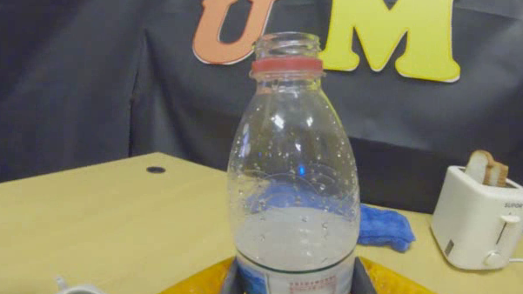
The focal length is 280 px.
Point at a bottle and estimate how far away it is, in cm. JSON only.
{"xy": [293, 201], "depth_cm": 10.1}
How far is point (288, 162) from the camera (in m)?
0.101
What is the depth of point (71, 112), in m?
0.737
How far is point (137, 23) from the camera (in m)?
0.913
